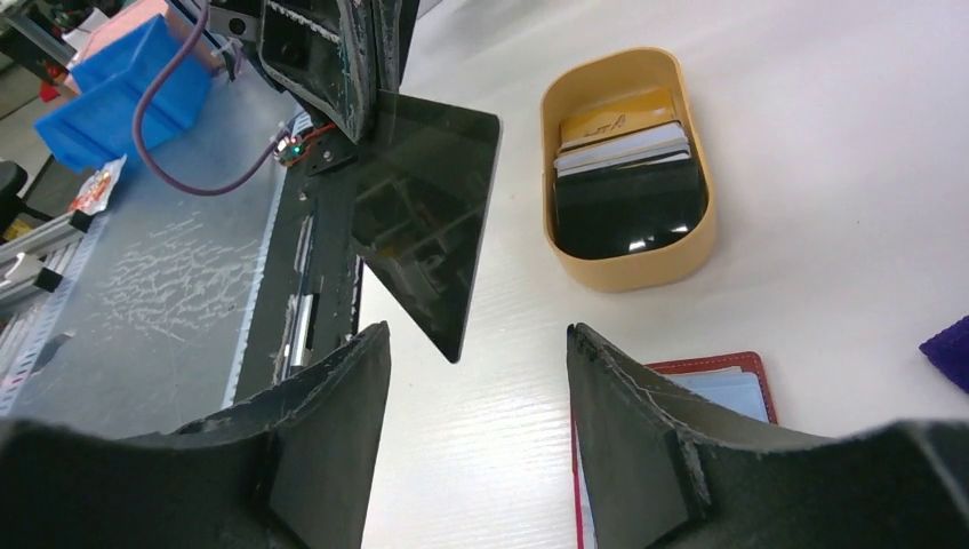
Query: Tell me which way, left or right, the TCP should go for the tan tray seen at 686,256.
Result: Right
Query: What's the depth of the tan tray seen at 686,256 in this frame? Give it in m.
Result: 0.279m
